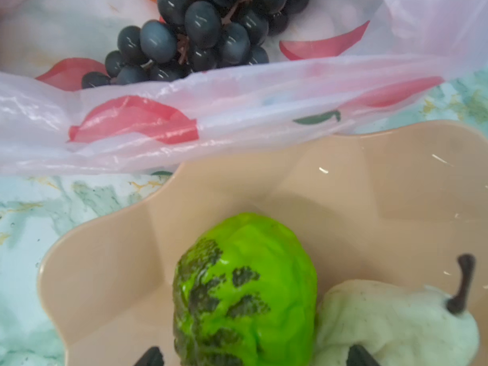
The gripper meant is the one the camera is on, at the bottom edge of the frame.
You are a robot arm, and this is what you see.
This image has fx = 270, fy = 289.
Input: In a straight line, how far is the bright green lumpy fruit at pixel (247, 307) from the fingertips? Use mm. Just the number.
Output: 20
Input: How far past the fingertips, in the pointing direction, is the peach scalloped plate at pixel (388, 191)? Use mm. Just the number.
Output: 66
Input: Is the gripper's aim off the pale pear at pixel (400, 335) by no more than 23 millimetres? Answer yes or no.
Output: No.
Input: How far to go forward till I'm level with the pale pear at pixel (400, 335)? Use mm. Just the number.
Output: 7
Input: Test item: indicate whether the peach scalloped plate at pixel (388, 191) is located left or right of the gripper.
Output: right
